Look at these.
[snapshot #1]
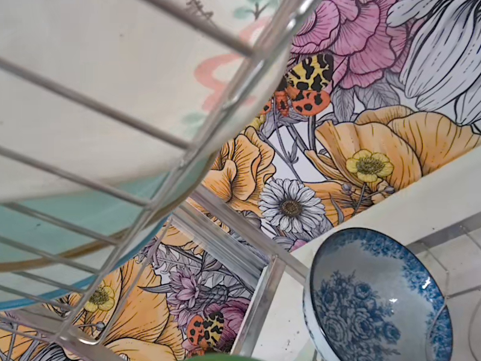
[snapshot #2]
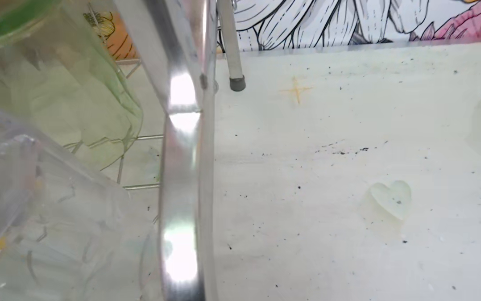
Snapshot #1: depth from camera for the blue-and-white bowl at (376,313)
13.2 in

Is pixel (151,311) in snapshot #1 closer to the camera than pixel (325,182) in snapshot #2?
no

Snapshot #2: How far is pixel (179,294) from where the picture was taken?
2.8 in

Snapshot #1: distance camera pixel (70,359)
24.4 in

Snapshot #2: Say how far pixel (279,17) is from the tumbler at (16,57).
9.9 in

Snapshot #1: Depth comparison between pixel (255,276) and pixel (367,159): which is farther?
pixel (255,276)

